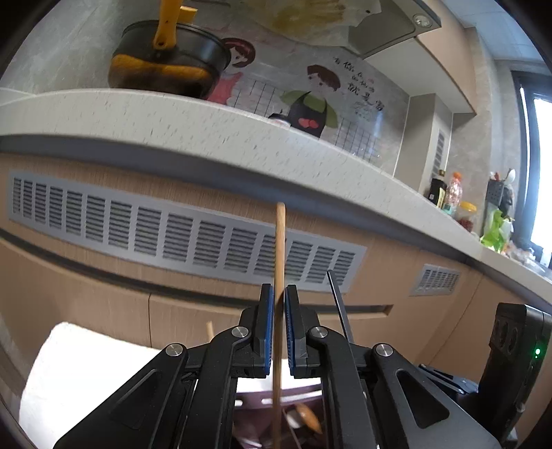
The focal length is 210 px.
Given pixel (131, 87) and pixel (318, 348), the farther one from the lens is pixel (131, 87).
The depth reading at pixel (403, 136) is 88.1 cm.
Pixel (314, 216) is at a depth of 25.7 cm.
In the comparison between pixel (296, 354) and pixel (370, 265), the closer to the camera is pixel (296, 354).
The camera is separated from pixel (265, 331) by 7.9 cm.
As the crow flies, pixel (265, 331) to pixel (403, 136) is 117.8 cm.
